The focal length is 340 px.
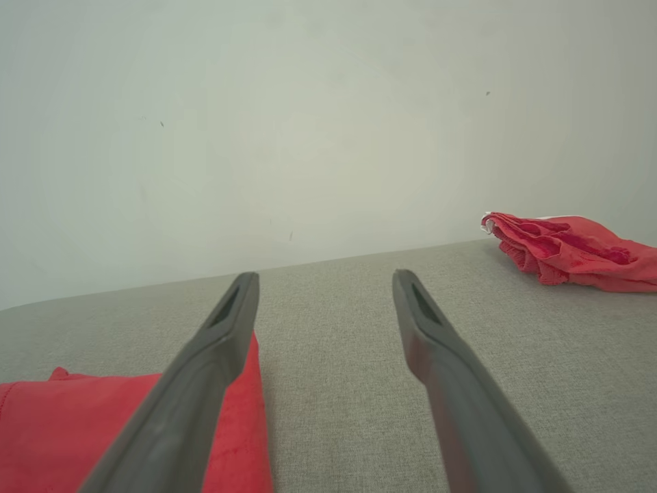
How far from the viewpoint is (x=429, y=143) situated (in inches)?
24.15

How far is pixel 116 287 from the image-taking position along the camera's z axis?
2.456 ft

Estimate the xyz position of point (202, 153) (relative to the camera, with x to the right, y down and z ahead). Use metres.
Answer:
(-0.234, -0.173, 0.647)

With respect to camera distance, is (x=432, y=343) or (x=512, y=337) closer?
(x=432, y=343)

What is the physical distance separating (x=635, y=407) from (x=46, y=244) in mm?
976

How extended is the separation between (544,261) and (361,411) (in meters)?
0.235

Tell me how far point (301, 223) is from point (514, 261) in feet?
1.316

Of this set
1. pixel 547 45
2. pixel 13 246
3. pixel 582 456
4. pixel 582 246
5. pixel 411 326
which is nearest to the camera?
pixel 411 326

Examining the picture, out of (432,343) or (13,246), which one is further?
(13,246)

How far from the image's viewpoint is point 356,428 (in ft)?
0.725

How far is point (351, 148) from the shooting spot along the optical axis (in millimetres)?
626

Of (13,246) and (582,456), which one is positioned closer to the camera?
(582,456)

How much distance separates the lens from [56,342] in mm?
390

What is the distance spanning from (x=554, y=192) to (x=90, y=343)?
766 millimetres

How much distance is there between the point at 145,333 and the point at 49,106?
0.544 m

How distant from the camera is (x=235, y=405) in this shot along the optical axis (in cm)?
20.5

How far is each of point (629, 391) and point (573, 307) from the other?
10.3 centimetres

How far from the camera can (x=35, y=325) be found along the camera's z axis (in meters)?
0.449

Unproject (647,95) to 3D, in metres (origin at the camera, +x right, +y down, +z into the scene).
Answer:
(0.552, -0.262, 0.562)

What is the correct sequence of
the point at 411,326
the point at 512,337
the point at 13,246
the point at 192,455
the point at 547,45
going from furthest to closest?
the point at 13,246
the point at 547,45
the point at 512,337
the point at 411,326
the point at 192,455

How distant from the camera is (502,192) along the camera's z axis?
630 millimetres

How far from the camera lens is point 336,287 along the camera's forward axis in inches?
16.29

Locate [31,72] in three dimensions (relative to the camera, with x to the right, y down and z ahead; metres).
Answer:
(-0.536, -0.314, 0.622)
